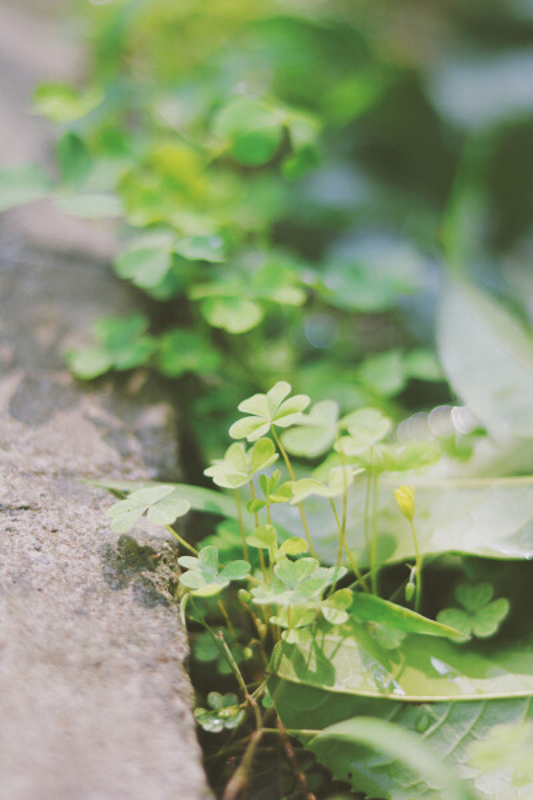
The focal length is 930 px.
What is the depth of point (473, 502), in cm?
21.4
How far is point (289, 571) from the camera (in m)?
0.18
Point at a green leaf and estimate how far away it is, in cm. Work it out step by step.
Position in the image: (183, 490)
Edges: (85, 482), (235, 506)
Apparent size = sqrt((235 - 85)^2 + (506 - 482)^2) = 152 px
Actual size: about 3.4 cm
Depth = focal length * actual size / apparent size = 930 * 3.4 / 152 = 20.8 cm
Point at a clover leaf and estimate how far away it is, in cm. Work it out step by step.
Position in the image: (296, 583)
Edges: (252, 596), (344, 568)
Apparent size = sqrt((344 - 252)^2 + (596 - 568)^2) = 96 px
Actual size: about 1.9 cm
Depth = focal length * actual size / apparent size = 930 * 1.9 / 96 = 18.4 cm
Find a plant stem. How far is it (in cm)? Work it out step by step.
Position in the image: (293, 478)
Edges: (272, 426), (315, 558)
Apparent size = sqrt((315 - 272)^2 + (558 - 426)^2) = 139 px
Actual size: about 2.8 cm
Depth = focal length * actual size / apparent size = 930 * 2.8 / 139 = 18.7 cm
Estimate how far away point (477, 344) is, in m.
0.25
